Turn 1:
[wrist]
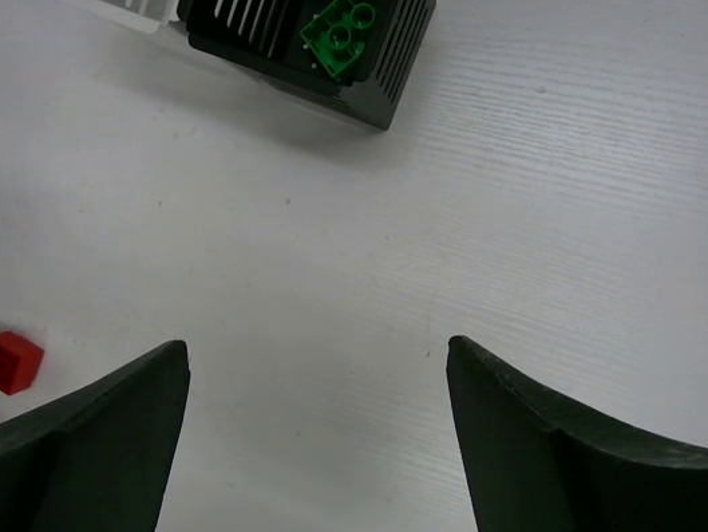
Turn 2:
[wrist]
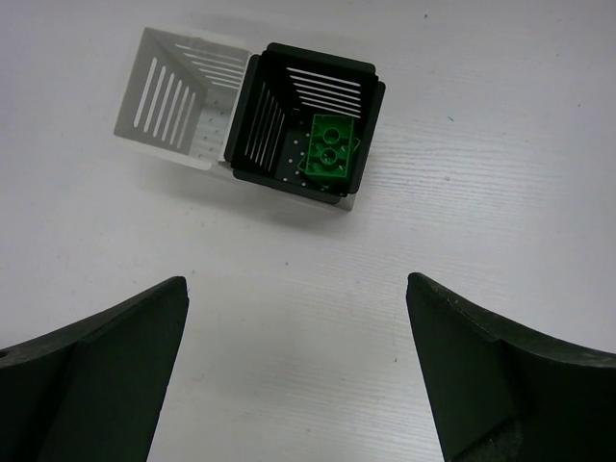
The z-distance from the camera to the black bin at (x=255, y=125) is 26 centimetres.
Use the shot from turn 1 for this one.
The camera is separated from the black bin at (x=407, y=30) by 25 centimetres.
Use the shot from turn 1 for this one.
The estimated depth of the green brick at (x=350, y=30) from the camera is 29 centimetres.
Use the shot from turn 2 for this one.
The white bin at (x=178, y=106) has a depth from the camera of 31 centimetres.
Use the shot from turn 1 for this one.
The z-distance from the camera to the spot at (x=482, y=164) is 30 centimetres.
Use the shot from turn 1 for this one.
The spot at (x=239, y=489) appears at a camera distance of 35 centimetres.
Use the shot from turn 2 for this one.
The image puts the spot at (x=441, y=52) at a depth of 32 centimetres.
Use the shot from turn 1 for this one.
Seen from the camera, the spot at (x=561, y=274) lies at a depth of 30 centimetres.
